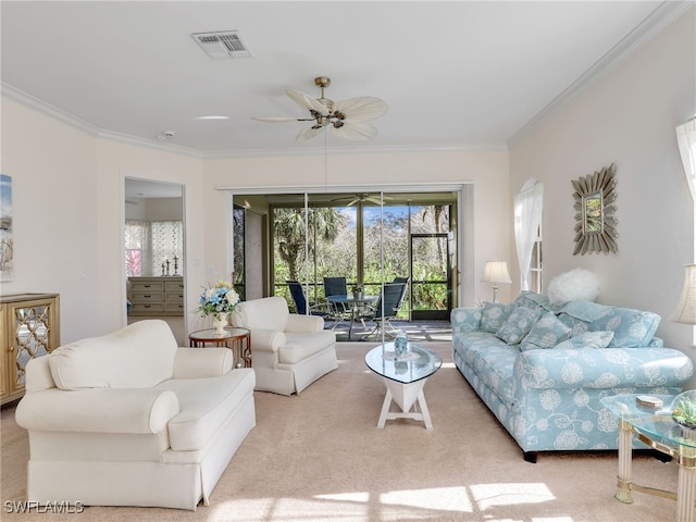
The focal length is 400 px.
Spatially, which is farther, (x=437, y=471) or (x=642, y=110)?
(x=642, y=110)

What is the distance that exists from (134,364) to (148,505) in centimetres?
78

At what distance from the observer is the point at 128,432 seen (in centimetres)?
193

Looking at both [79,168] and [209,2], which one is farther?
[79,168]

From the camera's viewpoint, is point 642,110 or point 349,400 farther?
point 349,400

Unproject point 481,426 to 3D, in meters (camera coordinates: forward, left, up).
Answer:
(3.03, -1.01, -1.26)

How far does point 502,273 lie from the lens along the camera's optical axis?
494cm

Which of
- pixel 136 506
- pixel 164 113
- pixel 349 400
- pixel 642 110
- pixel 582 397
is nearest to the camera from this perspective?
pixel 136 506

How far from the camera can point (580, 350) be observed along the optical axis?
2.46 metres

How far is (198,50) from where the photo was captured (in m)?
3.06

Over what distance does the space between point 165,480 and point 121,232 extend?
4005mm

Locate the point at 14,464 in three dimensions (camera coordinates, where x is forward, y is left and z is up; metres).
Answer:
(2.51, 2.10, -1.28)

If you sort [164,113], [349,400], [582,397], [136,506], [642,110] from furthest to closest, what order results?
[164,113] → [349,400] → [642,110] → [582,397] → [136,506]

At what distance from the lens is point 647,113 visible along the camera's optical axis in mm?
2834

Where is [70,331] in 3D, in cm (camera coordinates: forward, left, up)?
(446, 311, -79)

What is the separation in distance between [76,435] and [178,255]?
311 inches

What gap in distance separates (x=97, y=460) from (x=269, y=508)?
912mm

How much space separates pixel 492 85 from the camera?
3.74 meters

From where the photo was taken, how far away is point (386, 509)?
6.64 ft

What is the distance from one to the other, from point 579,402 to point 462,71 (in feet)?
8.97

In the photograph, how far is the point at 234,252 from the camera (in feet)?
20.6

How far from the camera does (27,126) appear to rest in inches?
154

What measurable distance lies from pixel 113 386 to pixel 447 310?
198 inches
